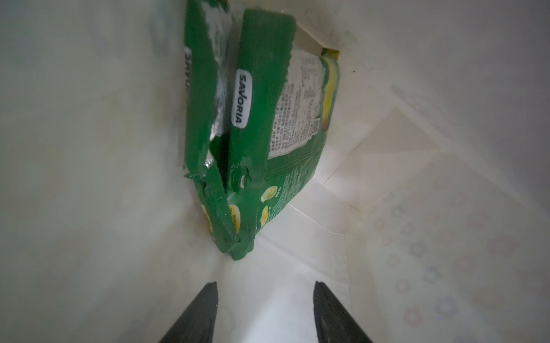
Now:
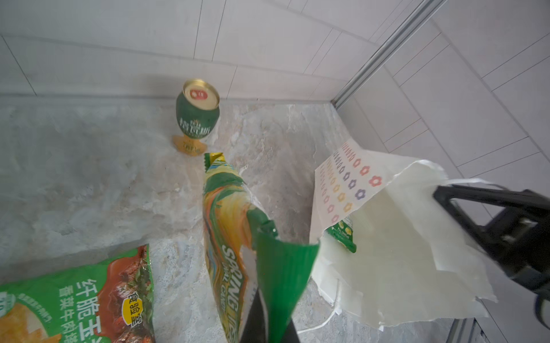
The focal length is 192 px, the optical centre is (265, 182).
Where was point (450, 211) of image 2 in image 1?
moved
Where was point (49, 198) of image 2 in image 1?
out of view
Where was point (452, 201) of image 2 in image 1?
moved
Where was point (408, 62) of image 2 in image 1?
out of view
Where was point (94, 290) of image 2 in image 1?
out of view
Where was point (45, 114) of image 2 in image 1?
out of view
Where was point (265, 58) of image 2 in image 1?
out of view
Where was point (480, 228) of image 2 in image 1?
moved
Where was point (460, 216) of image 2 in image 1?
moved
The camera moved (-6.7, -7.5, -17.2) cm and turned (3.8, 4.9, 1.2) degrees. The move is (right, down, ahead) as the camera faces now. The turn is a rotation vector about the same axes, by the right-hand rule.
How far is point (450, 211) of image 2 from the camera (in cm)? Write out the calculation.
Same point in image 1: it moved, so can't triangulate
Depth by eye ~ 23.1 cm
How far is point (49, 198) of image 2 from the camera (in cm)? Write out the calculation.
Same point in image 1: out of view, so can't triangulate
Depth by eye ~ 24.7 cm
